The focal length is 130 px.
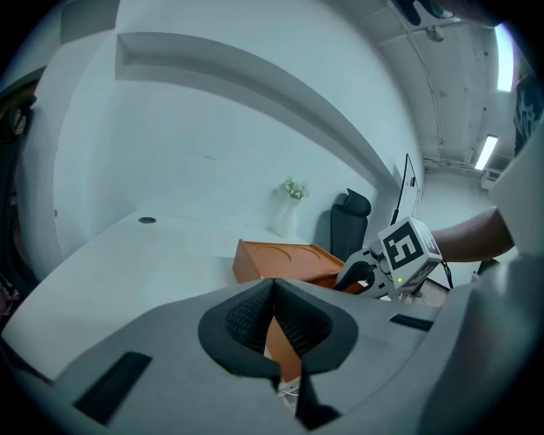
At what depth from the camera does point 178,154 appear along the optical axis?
0.446 m

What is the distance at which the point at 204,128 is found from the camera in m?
0.456

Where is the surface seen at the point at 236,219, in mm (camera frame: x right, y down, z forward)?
(-179, 9, 654)

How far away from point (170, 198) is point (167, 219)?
0.091m

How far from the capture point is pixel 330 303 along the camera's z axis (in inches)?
2.48

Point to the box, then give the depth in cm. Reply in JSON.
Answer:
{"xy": [281, 260], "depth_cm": 28.3}

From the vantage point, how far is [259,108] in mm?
517

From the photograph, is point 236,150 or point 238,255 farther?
point 236,150

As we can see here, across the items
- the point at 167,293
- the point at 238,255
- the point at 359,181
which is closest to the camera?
the point at 167,293

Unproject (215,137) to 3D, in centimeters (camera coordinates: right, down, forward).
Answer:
(-24.2, -34.5, 49.0)

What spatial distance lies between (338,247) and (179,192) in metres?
1.078

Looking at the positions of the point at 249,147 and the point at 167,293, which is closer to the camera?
the point at 167,293

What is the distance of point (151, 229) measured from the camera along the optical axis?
35.4 cm

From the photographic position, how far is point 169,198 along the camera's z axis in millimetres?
482

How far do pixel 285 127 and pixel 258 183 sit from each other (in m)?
0.334

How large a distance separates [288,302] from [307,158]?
78.3cm

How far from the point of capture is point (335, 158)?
81.8 centimetres

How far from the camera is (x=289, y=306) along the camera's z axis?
0.277 feet
